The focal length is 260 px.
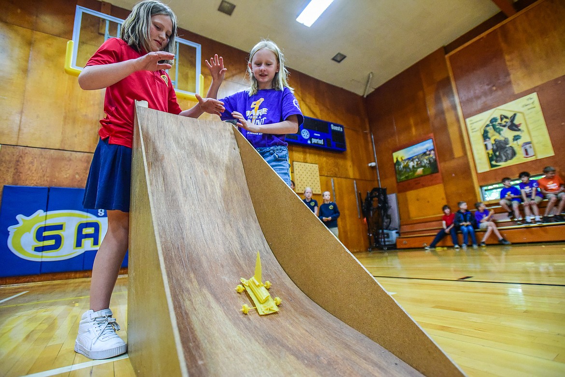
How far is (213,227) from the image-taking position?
682 mm

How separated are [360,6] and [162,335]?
4964 millimetres

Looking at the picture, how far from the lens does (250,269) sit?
62 centimetres

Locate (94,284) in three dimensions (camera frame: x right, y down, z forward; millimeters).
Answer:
(-532, 271, 736)

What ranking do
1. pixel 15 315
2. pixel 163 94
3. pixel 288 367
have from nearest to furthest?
pixel 288 367
pixel 163 94
pixel 15 315

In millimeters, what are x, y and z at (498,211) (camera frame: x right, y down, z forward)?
(3399, 361, 4094)

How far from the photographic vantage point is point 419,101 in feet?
17.6

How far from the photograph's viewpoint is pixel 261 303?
0.53 metres

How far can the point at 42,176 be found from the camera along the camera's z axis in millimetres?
3006

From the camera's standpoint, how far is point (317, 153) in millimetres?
5285

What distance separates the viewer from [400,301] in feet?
3.41

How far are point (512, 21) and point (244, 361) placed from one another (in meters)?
6.12

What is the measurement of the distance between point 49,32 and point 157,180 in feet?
13.8

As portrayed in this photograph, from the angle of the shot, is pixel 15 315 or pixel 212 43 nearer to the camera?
pixel 15 315

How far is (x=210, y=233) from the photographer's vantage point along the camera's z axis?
663mm

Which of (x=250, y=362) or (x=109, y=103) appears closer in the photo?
(x=250, y=362)

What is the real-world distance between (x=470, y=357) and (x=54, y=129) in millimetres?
4232

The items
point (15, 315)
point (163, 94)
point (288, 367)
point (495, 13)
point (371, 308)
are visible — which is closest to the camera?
point (288, 367)

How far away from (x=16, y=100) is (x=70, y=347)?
368 cm

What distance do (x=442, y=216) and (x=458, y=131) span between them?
5.18 feet

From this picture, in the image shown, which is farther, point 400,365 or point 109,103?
point 109,103

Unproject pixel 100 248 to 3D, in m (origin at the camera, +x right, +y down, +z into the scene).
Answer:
(-0.53, 0.17, 0.76)

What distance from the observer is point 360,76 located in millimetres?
5812
